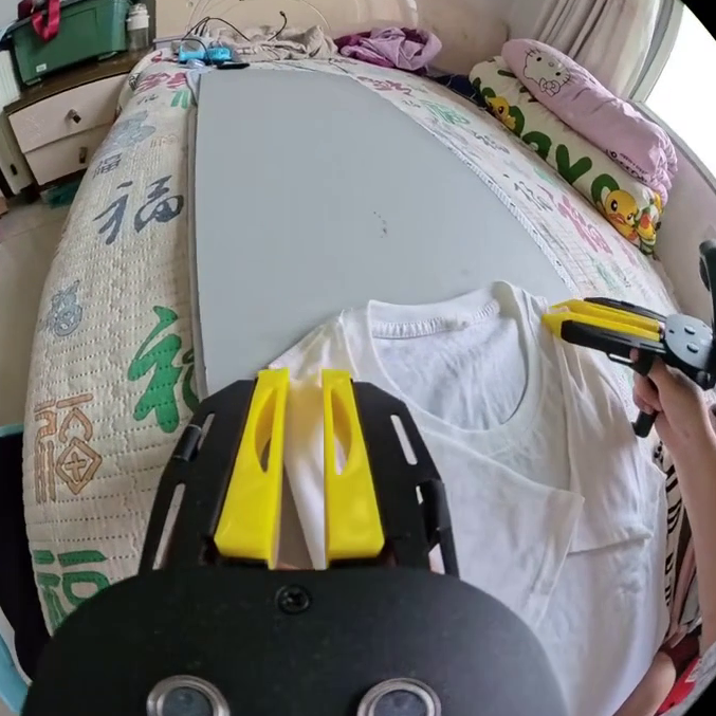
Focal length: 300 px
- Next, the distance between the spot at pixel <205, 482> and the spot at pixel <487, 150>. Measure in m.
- 0.874 meters
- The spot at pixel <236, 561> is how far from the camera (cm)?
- 5.4 centimeters
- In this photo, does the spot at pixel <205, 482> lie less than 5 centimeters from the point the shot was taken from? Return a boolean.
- false
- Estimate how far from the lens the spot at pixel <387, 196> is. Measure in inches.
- 13.1 inches
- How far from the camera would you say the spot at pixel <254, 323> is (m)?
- 0.201 meters
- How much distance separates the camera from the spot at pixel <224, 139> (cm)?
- 31.9 centimeters
